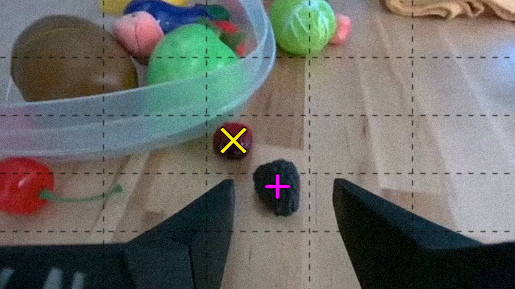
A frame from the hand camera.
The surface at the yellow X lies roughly 1.8 inches from the fingertips.
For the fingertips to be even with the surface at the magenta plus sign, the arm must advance 0.5 inches.
